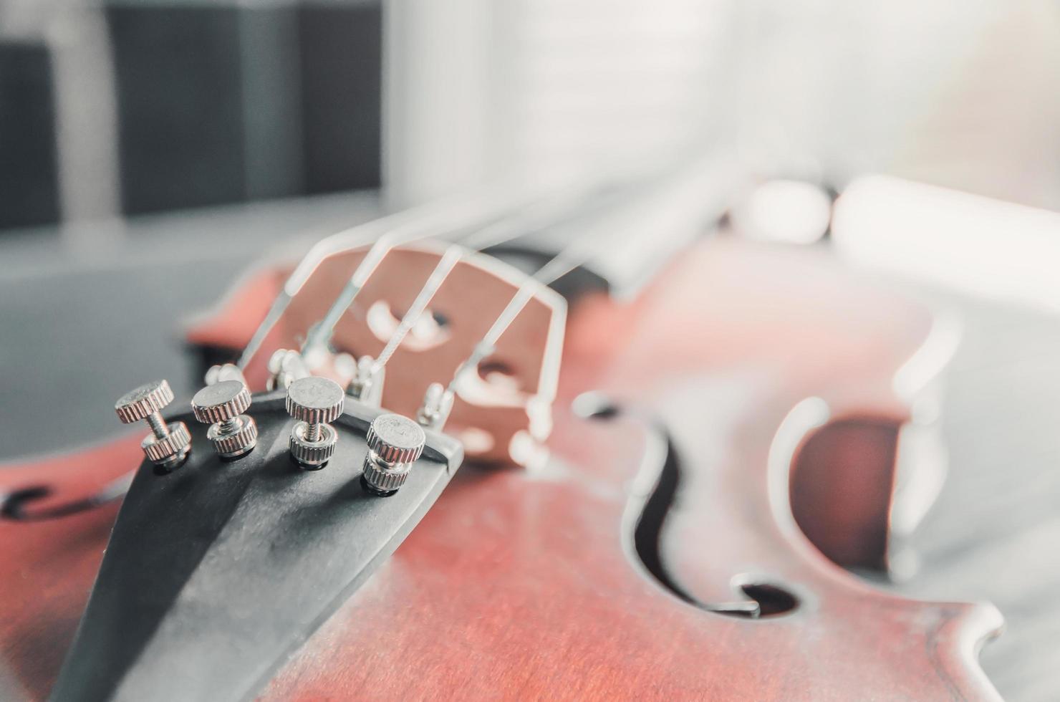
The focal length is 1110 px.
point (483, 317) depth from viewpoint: 18 centimetres
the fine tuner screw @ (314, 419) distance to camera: 14 centimetres
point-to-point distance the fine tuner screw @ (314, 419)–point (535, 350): 5 centimetres
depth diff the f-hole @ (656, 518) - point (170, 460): 4 centimetres
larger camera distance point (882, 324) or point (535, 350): point (882, 324)
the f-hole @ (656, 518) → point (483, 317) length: 4 centimetres
